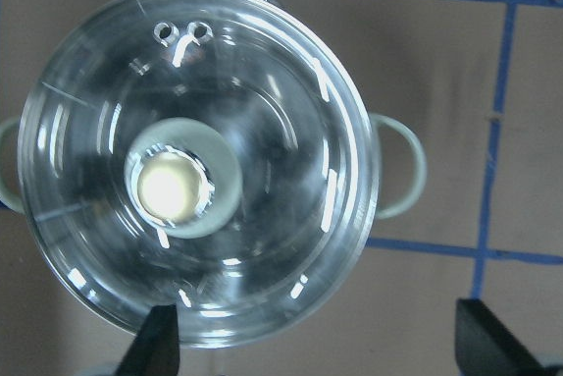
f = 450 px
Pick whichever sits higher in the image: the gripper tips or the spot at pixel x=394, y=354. the gripper tips
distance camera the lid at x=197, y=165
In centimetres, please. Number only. 24.9
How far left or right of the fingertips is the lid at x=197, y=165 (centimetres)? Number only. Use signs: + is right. -5.8
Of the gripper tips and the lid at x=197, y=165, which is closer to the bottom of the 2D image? the gripper tips
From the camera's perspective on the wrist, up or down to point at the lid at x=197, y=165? up
